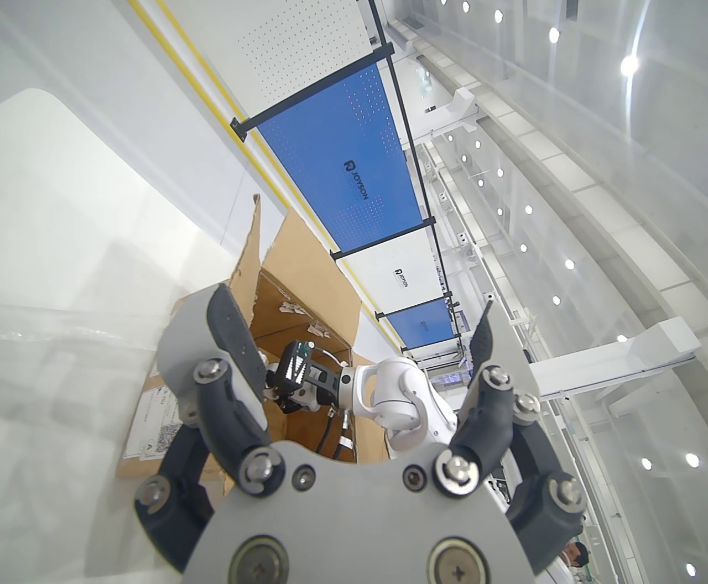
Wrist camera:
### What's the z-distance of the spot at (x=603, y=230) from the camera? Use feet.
About 14.0 ft.

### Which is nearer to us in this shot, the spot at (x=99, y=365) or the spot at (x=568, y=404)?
The spot at (x=99, y=365).

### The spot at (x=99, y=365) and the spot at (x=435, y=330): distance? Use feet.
About 14.1 ft.

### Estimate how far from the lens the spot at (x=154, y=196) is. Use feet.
About 1.4 ft.

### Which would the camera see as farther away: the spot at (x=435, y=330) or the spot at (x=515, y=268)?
The spot at (x=515, y=268).

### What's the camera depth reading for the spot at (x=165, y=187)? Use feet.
About 3.9 ft.

